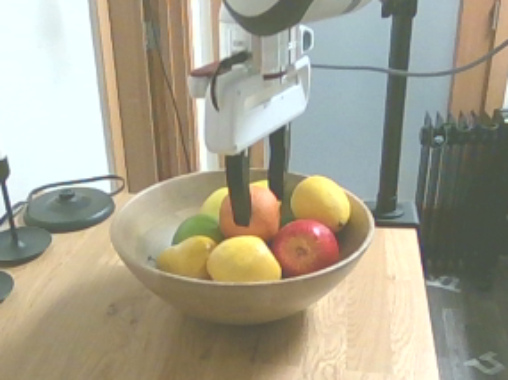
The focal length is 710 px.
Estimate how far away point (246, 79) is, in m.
0.722
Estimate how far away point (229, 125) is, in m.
0.712
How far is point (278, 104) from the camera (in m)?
0.797
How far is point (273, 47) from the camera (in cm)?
72.6
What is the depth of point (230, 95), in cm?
70.3
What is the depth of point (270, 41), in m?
0.723
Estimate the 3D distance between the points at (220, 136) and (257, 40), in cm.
10.6
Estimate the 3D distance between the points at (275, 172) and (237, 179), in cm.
10.0
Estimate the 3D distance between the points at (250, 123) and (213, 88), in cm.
6.8
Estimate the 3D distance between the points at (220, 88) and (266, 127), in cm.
9.6
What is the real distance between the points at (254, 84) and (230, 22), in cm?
6.8
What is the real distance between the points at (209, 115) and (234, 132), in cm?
3.1
